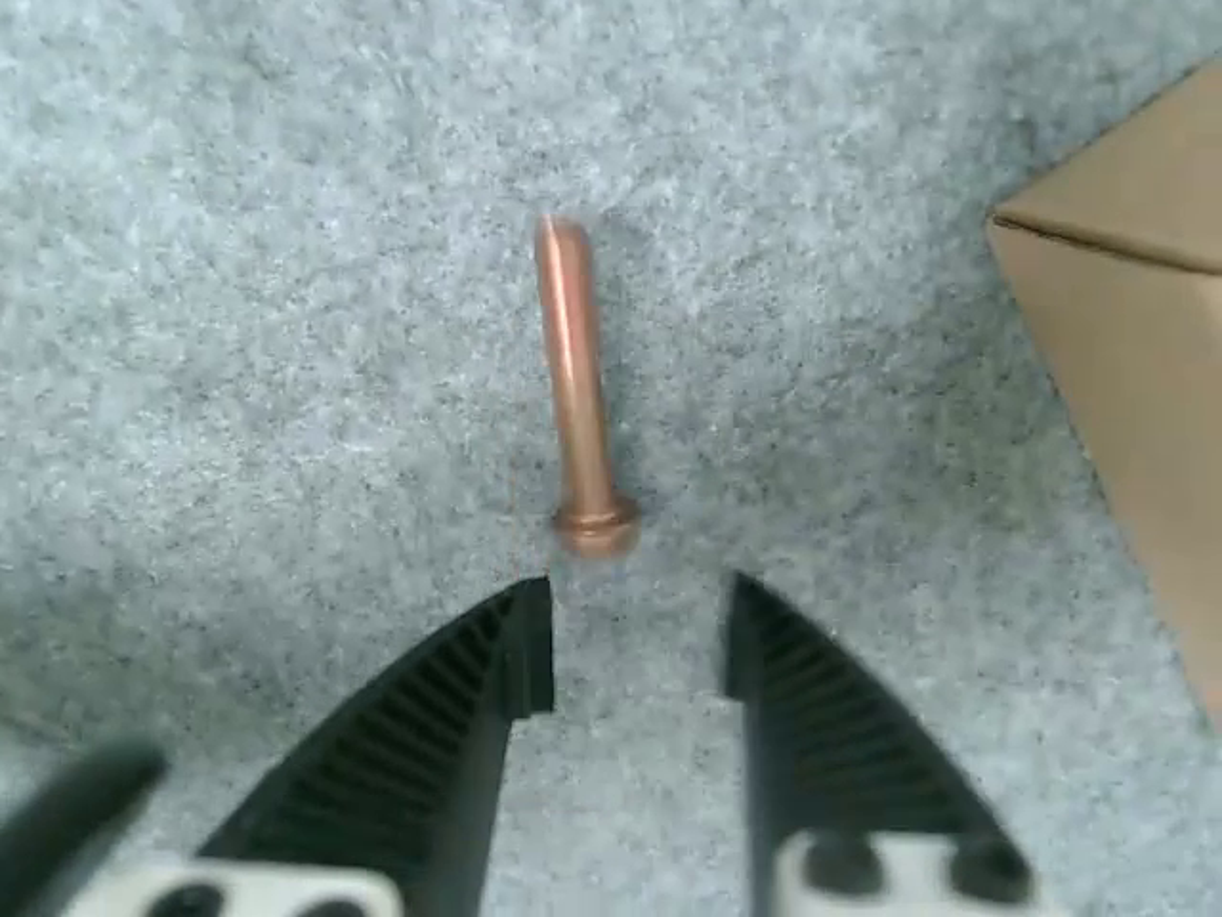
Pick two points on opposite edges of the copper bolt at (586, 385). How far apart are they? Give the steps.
True size ≈ 7.2 cm
Edge pixels: (575, 224), (599, 555)
Apparent size = sqrt((599 - 575)^2 + (555 - 224)^2) = 332 px
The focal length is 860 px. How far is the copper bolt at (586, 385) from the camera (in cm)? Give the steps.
Distance from the camera = focal length * true size / apparent size = 860 * 7.2 / 332 = 18.7 cm
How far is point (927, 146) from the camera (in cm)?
17.7
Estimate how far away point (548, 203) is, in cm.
17.2
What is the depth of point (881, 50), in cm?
16.8
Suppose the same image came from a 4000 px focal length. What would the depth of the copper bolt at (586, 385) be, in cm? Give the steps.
Distance from the camera = focal length * true size / apparent size = 4000 * 7.2 / 332 = 86.7 cm
